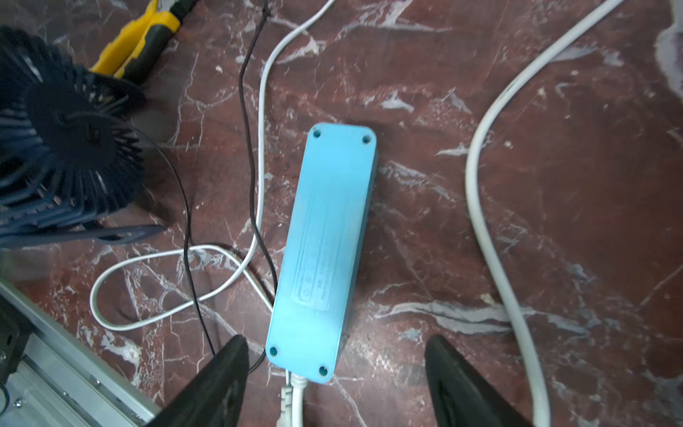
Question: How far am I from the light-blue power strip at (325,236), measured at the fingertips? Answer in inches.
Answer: 3.1

